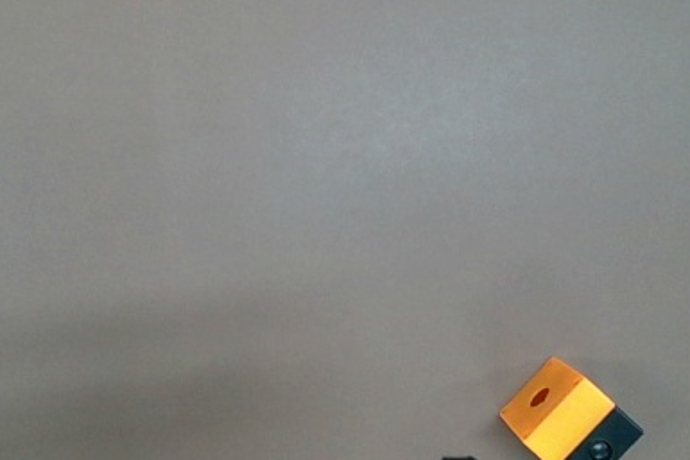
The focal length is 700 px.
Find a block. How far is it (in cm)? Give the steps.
Position in the image: (560, 414)
Endpoints: (538, 457), (600, 390)
Apparent size = √((600 - 538)² + (457 - 390)²) = 91 px
Actual size ≈ 7.1 cm
Distance = focal length · actual size / apparent size = 700 · 7.1 / 91 = 54.6 cm
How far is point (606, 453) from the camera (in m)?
0.540
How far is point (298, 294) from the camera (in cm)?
61.6
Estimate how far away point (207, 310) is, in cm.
62.0
